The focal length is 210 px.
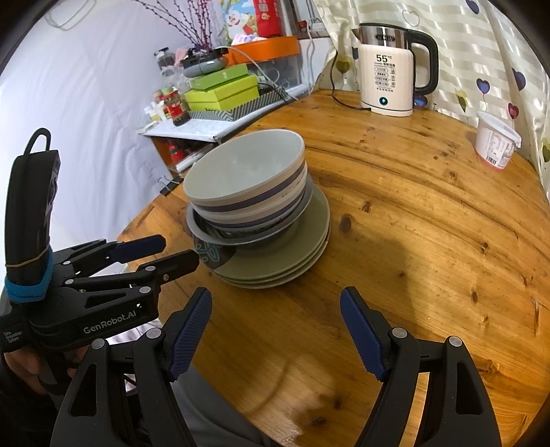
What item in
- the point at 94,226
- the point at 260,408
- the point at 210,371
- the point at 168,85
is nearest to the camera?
the point at 260,408

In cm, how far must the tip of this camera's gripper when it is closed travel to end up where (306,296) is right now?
7.0

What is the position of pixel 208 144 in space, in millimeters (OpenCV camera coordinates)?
(-339, -450, 971)

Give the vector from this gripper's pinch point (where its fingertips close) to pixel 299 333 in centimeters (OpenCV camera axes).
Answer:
(2.0, 5.1, 4.0)

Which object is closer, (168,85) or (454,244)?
(454,244)

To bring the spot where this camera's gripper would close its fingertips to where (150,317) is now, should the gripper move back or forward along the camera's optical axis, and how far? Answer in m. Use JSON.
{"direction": "back", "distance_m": 0.031}

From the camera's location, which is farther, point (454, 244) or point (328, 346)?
point (454, 244)

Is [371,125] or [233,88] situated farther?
[233,88]

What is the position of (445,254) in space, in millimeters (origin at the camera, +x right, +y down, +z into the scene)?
(187, 23, 175)

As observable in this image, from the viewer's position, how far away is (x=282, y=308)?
0.187 m

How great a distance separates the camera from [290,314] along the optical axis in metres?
0.181

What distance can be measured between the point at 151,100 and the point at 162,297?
1.084 metres

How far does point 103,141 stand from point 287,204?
1.109 meters

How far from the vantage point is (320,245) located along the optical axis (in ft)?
0.632

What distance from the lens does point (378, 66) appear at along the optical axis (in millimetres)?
314

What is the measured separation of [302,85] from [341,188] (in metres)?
0.646

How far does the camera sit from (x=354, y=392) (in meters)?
0.125

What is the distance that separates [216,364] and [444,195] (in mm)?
345

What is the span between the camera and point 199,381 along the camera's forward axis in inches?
6.01

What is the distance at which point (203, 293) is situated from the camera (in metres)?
0.105

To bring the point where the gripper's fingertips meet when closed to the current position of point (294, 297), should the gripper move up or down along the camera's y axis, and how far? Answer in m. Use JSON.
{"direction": "down", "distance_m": 0.024}

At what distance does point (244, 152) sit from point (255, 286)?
13.3 cm

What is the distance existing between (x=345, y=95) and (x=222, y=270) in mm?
628

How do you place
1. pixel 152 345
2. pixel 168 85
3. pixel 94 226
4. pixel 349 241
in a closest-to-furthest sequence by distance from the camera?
pixel 152 345
pixel 349 241
pixel 168 85
pixel 94 226

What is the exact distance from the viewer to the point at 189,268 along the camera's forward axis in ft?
0.518

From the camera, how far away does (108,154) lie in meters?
0.766

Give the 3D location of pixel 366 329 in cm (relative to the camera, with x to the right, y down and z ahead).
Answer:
(4.0, 4.2, 7.8)
